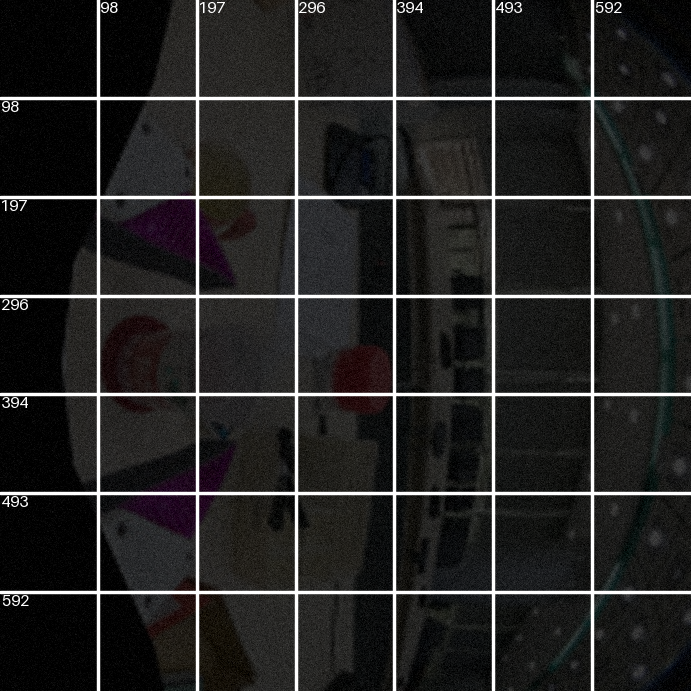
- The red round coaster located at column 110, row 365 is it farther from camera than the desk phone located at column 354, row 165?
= no
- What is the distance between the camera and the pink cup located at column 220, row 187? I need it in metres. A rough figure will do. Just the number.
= 0.22
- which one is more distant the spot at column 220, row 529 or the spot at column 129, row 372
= spot at column 220, row 529
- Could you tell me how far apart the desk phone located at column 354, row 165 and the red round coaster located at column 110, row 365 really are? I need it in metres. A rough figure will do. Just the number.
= 0.59
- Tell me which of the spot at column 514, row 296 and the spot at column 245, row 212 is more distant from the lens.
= spot at column 514, row 296
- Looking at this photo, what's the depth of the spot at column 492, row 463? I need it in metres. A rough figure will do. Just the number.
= 4.86
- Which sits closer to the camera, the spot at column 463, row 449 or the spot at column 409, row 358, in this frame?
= spot at column 409, row 358
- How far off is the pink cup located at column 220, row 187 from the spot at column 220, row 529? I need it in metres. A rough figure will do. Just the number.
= 0.37
